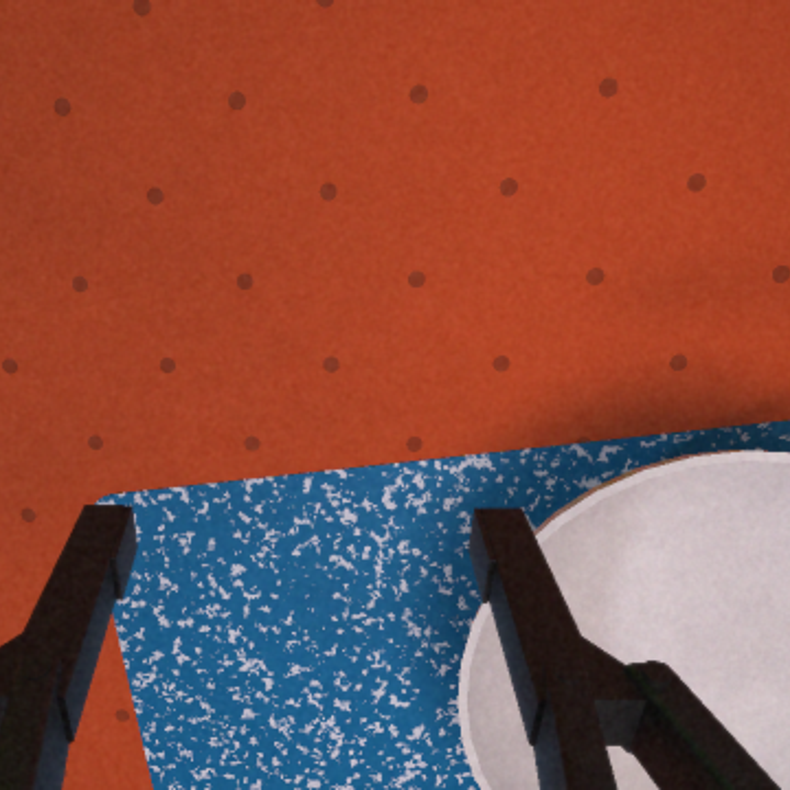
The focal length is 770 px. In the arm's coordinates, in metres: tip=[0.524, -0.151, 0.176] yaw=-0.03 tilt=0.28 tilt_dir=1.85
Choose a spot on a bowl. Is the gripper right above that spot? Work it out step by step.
Bowl: at (775, 622)
Going straight down, the gripper lands at: (329, 407)
Offset right in the picture ~ 0.159 m
Offset up in the picture ~ -0.072 m
Picture right, in the arm's axes = (cos(yaw), sin(yaw)) = (cos(-0.03), sin(-0.03)) = (1.000, -0.030)
Picture up, in the arm's axes = (-sin(yaw), cos(yaw)) = (0.030, 1.000)
Move = offset right * picture right + offset up * picture up = 0.159 * (1.000, -0.030) + (-0.072) * (0.030, 1.000) = (0.157, -0.077) m
Goal = tip + move = (0.524, -0.151) + (0.157, -0.077) = (0.681, -0.228) m
Distance to move = sqrt(0.157**2 + (-0.077)**2) = 0.175 m
Lined up (within 0.02 m)? 0.175 >= 0.02, so no
